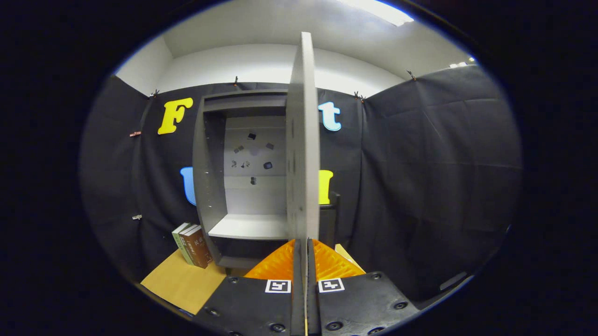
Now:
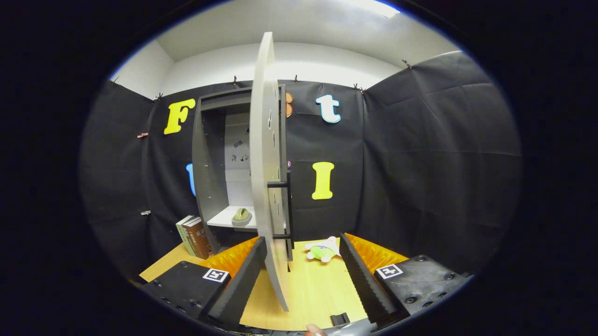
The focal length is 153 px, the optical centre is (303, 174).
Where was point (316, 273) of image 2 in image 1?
hidden
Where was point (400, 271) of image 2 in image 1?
on the gripper
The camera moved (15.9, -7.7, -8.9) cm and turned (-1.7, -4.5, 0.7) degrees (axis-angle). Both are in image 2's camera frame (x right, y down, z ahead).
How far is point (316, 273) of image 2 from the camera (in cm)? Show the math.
Match in image 1: hidden, so can't triangulate
Depth ≈ 48.0 cm
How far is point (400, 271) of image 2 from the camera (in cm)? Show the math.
Match in image 1: it moves with the camera, so can't triangulate
Depth ≈ 5.6 cm
